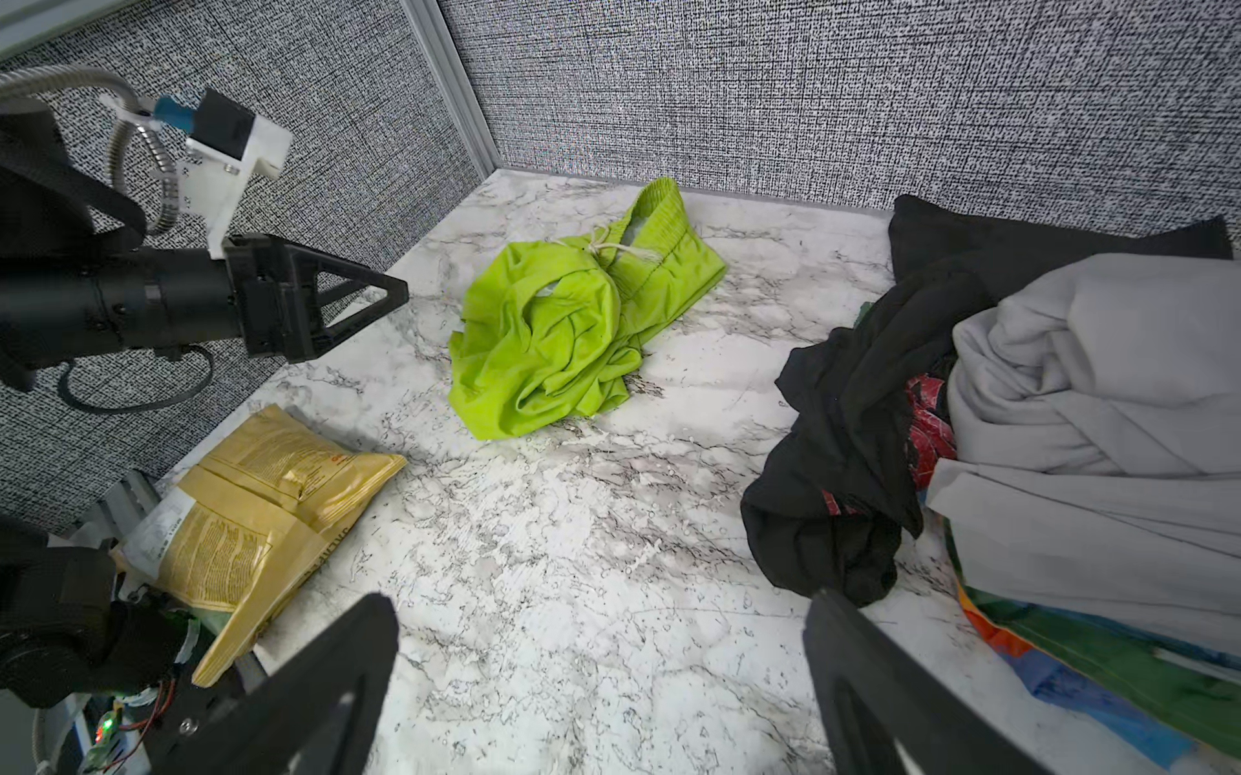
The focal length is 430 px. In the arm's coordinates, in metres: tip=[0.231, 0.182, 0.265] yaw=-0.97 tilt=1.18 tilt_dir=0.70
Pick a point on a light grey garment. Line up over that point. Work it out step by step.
Light grey garment: at (1096, 375)
Where the gripper would land: (694, 715)
Gap right in the image ≈ 0.225 m
Gap up in the image ≈ 0.113 m
Image right, in the arm's axes = (cos(yaw), sin(yaw)) = (cos(-0.97), sin(-0.97)) = (0.565, -0.825)
Image up, in the arm's axes = (-sin(yaw), cos(yaw)) = (0.825, 0.565)
Move = gap right × image right + gap up × image up = 0.225 × (0.565, -0.825) + 0.113 × (0.825, 0.565) = (0.220, -0.122) m
New position = tip + move = (0.231, 0.182) + (0.220, -0.122) = (0.451, 0.060) m
Distance to move = √(0.220² + (-0.122)²) = 0.252 m
Lined up before moving (within 0.02 m)? 0.252 ≥ 0.02, so no
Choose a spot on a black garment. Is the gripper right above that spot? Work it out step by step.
Black garment: at (963, 259)
Where the gripper would land: (694, 715)
Gap right in the image ≈ 0.257 m
Gap up in the image ≈ 0.260 m
Image right, in the arm's axes = (cos(yaw), sin(yaw)) = (cos(-0.97), sin(-0.97)) = (0.565, -0.825)
Image up, in the arm's axes = (-sin(yaw), cos(yaw)) = (0.825, 0.565)
Move = gap right × image right + gap up × image up = 0.257 × (0.565, -0.825) + 0.260 × (0.825, 0.565) = (0.360, -0.065) m
New position = tip + move = (0.231, 0.182) + (0.360, -0.065) = (0.591, 0.117) m
Distance to move = √(0.360² + (-0.065)²) = 0.366 m
Lined up (within 0.02 m)? 0.366 ≥ 0.02, so no
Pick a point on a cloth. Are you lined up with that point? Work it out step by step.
Cloth: at (566, 305)
Where the gripper would land: (694, 715)
Gap right in the image ≈ -0.074 m
Gap up in the image ≈ 0.302 m
Image right, in the arm's axes = (cos(yaw), sin(yaw)) = (cos(-0.97), sin(-0.97)) = (0.565, -0.825)
Image up, in the arm's axes = (-sin(yaw), cos(yaw)) = (0.825, 0.565)
Move = gap right × image right + gap up × image up = -0.074 × (0.565, -0.825) + 0.302 × (0.825, 0.565) = (0.207, 0.232) m
New position = tip + move = (0.231, 0.182) + (0.207, 0.232) = (0.438, 0.414) m
Distance to move = √(0.207² + 0.232²) = 0.311 m
Lined up (within 0.02 m)? 0.311 ≥ 0.02, so no
